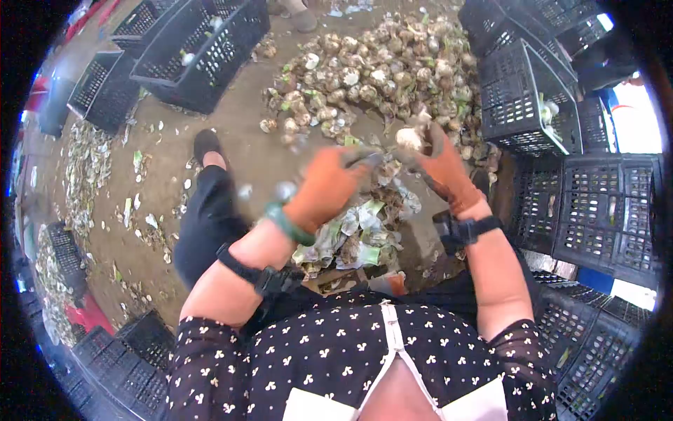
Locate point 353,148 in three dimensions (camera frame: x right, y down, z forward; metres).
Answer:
(0.018, -0.073, 0.256)

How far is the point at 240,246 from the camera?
223 millimetres

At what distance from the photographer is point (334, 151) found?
0.25 m

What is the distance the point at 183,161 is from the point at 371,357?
2.401 feet

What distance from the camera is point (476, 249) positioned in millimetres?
248

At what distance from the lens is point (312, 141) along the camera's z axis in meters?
0.62

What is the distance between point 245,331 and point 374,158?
263 millimetres

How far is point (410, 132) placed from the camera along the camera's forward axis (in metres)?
0.29

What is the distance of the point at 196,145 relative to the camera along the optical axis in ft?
1.87

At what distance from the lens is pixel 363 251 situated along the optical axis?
0.59 meters

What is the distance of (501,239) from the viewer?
0.764 feet

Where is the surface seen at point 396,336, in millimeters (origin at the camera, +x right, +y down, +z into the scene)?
(57, 127, 179)

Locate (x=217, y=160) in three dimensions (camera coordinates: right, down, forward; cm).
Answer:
(-34.3, -13.2, 53.2)

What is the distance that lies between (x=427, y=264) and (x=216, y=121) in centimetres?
84.9

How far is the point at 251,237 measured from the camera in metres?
0.23
